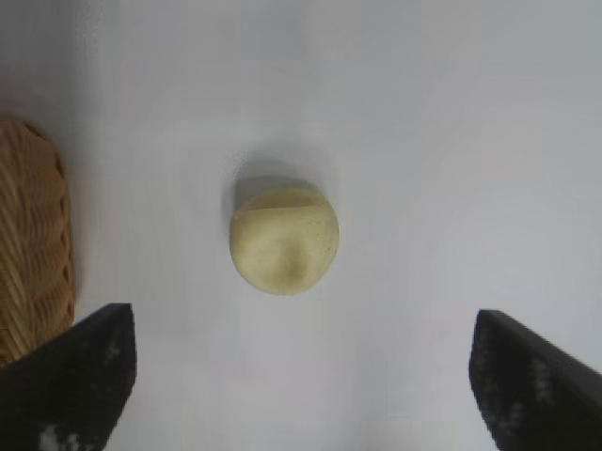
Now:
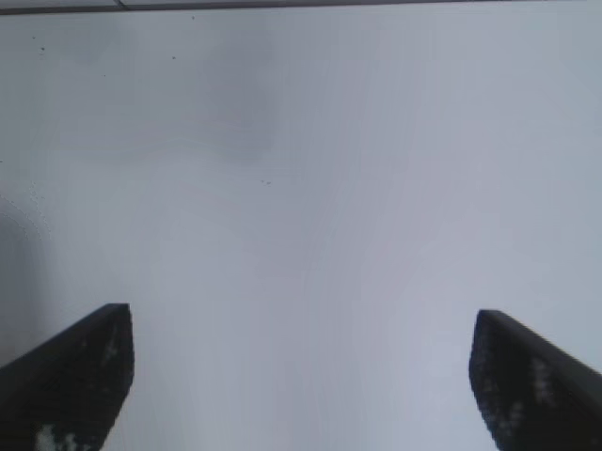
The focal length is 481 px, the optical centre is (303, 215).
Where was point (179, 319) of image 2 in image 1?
[209, 40]
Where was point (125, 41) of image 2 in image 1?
out of view
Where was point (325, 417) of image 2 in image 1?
[365, 161]
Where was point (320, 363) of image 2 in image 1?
[363, 99]
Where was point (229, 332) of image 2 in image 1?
[265, 58]
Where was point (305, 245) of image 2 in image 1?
out of view
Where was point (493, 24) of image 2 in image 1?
out of view
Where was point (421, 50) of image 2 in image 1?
out of view
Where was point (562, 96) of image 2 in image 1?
out of view
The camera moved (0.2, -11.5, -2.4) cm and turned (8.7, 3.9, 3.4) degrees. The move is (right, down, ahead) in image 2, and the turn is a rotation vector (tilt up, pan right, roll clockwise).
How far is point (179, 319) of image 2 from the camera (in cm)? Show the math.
Match in image 1: (209, 40)
Lens distortion: small
With the camera's turn undone = (209, 40) rotated by (-8.7, -3.9, -3.4) degrees = (171, 123)
Disparity in y = 123 - 319 = -196 px
Pixels from centre = 123 - 215 = -92 px
Depth = (focal length * move down - pixels from centre * move ahead) / disparity = (481 * (-11.5) - (-92) * (-2.4)) / (-196) = (-5531.5 - 220.8) / (-196) = -5752.3 / (-196) = 29.3 cm
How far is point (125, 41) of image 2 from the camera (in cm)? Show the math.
Match in image 1: out of view, so can't triangulate
Depth: about 28.9 cm
